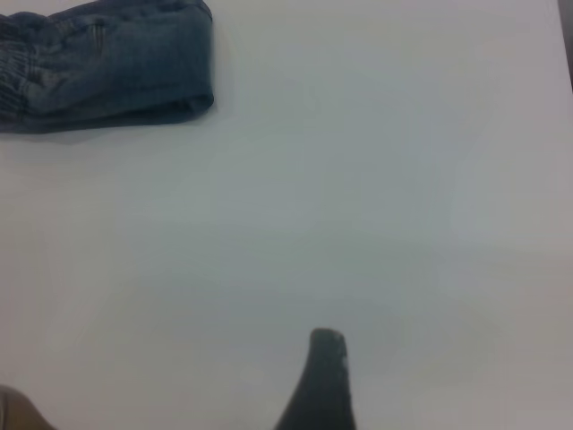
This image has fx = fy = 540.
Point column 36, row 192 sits 0.512m from the camera.
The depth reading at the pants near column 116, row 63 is 0.536m.
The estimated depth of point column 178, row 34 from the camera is 0.568m.
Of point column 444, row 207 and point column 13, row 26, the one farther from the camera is point column 13, row 26.
